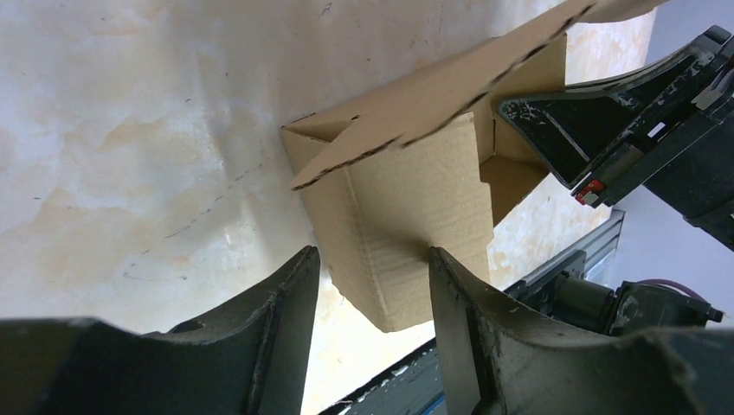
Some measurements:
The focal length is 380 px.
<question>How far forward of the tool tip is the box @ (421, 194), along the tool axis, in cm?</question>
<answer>About 1.3 cm</answer>
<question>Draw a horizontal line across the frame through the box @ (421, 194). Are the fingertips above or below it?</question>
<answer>Below</answer>
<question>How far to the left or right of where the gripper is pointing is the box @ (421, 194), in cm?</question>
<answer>Right by 1.8 cm</answer>
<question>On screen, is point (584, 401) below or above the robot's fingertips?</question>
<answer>Below</answer>
